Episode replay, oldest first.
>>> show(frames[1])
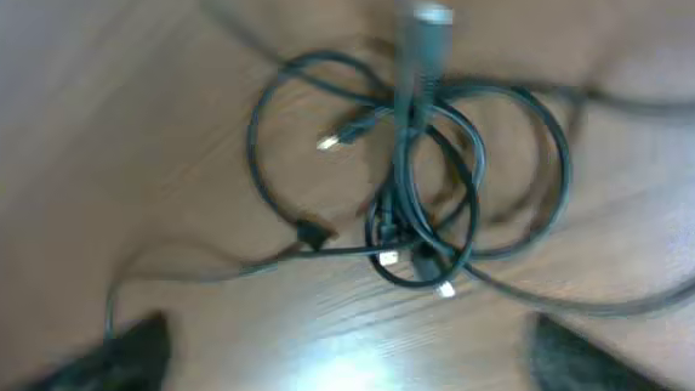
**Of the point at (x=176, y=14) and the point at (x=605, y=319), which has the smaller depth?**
the point at (x=605, y=319)

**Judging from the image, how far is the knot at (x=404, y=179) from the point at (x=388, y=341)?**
roughly 13.1 centimeters

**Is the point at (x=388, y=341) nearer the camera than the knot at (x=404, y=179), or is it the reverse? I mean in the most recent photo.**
the knot at (x=404, y=179)

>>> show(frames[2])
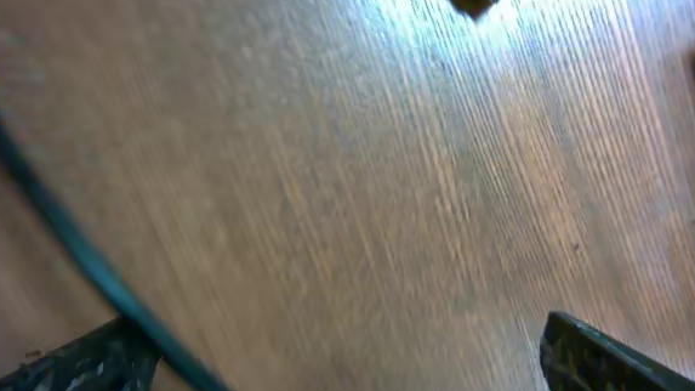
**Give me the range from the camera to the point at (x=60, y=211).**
roughly 14.3 centimeters

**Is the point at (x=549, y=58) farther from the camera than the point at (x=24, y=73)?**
yes

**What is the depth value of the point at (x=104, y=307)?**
roughly 14.9 centimeters

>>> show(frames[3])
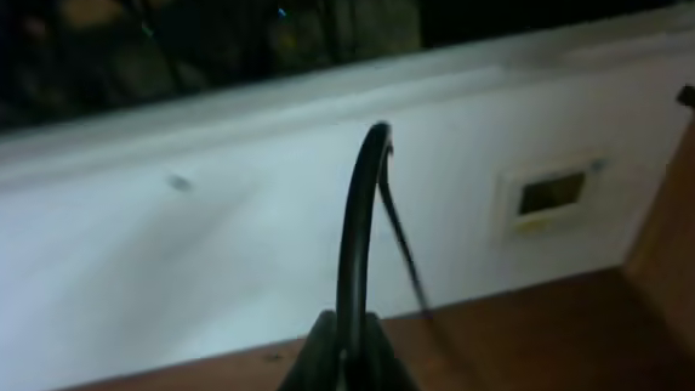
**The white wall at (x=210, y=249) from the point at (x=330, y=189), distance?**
roughly 17.1 centimeters

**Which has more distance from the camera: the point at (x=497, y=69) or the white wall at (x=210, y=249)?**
the white wall at (x=210, y=249)

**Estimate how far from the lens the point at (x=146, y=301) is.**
roughly 53.5 centimeters

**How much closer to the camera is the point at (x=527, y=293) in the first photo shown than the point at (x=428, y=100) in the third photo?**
14.5 centimeters

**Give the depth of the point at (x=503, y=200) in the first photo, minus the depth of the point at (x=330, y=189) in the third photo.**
-21.0 centimeters

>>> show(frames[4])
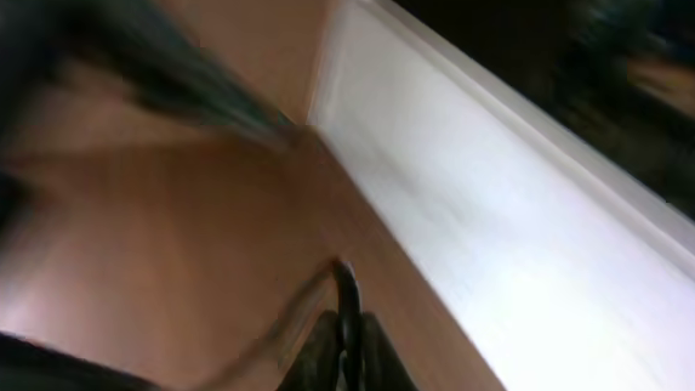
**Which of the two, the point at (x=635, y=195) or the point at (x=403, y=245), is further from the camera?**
the point at (x=403, y=245)

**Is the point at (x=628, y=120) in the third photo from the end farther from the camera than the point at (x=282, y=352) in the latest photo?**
no

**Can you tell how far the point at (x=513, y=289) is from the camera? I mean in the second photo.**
roughly 17.3 centimeters

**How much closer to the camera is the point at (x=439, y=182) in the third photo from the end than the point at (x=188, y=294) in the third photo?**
37.5 centimeters

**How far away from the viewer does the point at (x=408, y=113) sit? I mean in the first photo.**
roughly 24.6 centimeters

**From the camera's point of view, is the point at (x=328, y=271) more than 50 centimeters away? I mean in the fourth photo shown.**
yes

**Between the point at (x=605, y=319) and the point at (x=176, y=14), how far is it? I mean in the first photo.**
roughly 36.5 centimeters

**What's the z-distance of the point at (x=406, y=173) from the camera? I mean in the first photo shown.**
roughly 24.7 centimeters

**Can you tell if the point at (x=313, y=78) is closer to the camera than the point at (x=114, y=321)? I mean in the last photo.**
no

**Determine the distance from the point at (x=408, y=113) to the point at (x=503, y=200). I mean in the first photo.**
roughly 8.1 centimeters

